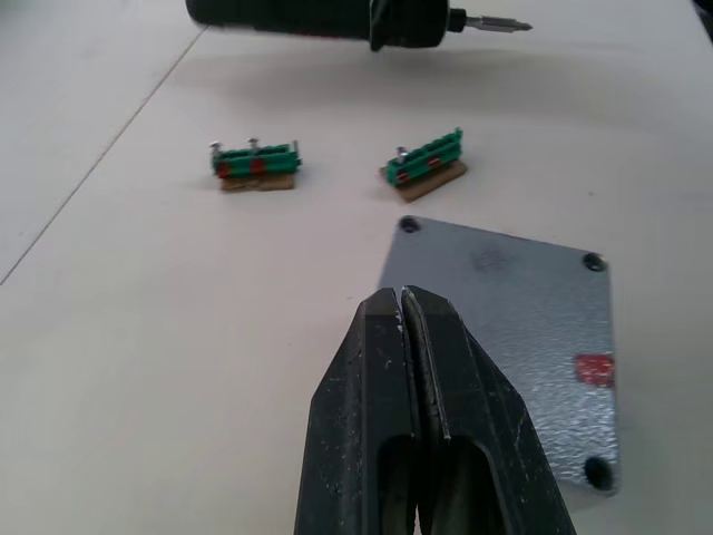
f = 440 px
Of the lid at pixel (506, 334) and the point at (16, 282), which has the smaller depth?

the lid at pixel (506, 334)

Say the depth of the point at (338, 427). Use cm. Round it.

6 centimeters

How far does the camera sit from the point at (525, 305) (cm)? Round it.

13 centimeters

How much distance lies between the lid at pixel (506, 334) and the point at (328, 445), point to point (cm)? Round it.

8 centimeters

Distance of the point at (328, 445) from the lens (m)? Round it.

0.06 meters

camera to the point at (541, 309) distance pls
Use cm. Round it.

13 centimeters

